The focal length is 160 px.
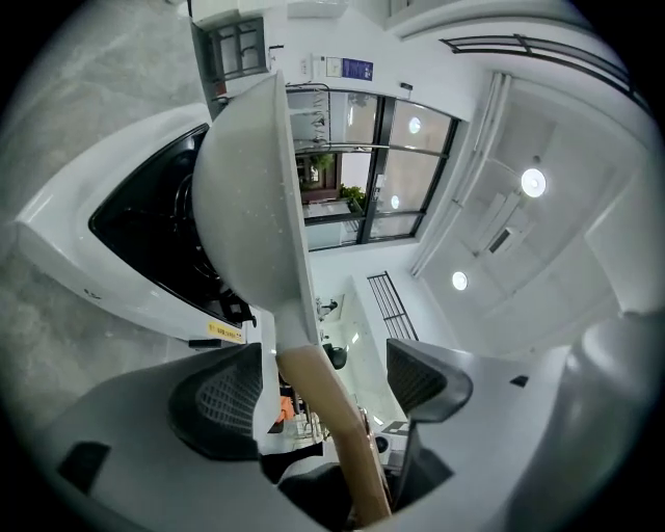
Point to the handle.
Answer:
(329, 416)

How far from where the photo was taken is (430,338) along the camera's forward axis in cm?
374.7

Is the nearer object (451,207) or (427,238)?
(451,207)

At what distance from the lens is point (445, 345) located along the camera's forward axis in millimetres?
3600

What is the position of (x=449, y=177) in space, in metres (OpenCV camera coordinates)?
(2.631, -1.943, 2.677)

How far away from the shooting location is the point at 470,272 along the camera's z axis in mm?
3388

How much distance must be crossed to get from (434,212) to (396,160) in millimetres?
1734

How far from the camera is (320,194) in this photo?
3.092 metres

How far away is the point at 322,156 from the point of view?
2462mm

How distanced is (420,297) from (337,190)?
4020mm

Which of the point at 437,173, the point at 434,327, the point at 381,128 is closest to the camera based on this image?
the point at 381,128

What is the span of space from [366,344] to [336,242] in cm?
318.6

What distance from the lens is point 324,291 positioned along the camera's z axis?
17.483ft

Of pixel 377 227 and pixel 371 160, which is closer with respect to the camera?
pixel 371 160

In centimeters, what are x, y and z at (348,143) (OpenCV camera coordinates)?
(31.5, -199.3, 218.1)

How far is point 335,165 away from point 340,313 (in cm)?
585.8

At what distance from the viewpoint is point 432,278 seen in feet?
15.240

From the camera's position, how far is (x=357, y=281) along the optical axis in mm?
4845
